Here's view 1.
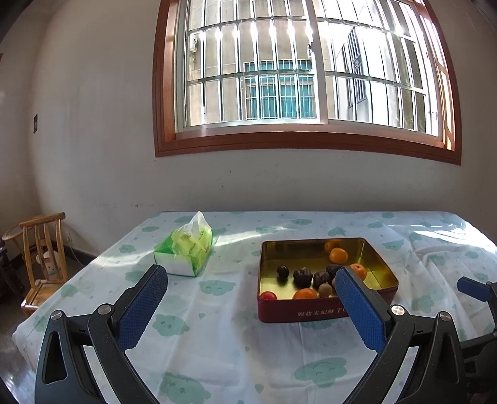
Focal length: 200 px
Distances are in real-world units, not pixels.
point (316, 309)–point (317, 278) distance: 3.5 in
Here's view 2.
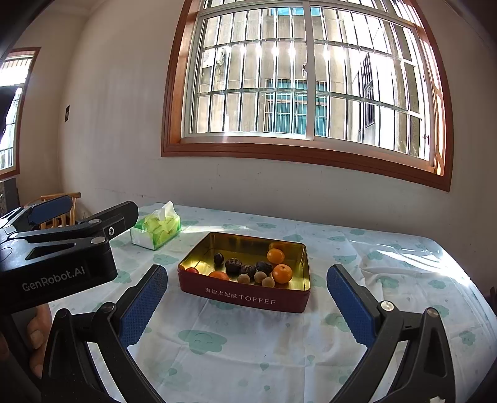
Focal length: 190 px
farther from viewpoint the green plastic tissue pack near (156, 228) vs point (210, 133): point (210, 133)
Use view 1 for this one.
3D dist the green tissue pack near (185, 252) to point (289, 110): 32.7 in
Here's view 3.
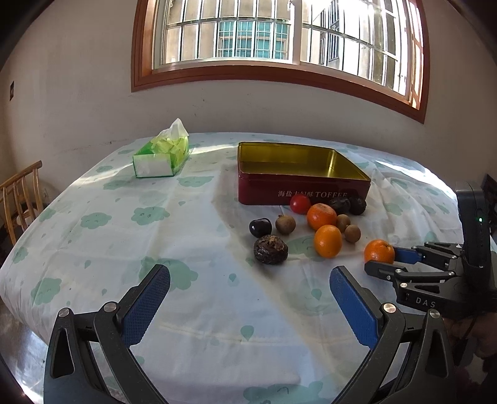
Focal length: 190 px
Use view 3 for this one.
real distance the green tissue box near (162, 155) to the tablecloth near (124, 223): 6.5 in
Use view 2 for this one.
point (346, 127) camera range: 33.1 in
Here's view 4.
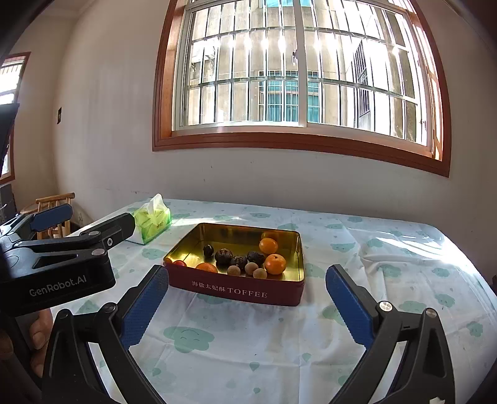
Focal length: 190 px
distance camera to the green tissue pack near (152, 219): 18.2 in
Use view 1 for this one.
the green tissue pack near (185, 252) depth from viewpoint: 14.8 in
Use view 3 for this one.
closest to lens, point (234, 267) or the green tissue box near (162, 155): point (234, 267)
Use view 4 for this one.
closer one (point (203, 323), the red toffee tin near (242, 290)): point (203, 323)
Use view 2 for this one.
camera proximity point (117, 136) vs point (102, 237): point (102, 237)
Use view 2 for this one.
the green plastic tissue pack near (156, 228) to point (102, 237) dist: 16.7 in
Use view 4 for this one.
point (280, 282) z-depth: 10.1 in
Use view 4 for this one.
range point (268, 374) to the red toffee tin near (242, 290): 5.3 in
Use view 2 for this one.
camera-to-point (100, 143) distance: 44.8 in
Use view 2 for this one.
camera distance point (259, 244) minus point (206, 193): -18.8 in
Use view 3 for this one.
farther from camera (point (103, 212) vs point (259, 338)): point (103, 212)
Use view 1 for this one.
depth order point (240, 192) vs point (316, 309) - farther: point (240, 192)
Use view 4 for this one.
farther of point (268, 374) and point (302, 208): point (302, 208)
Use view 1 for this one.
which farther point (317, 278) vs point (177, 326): point (317, 278)
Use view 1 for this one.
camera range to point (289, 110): 35.5 in
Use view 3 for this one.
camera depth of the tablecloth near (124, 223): 9.4 in
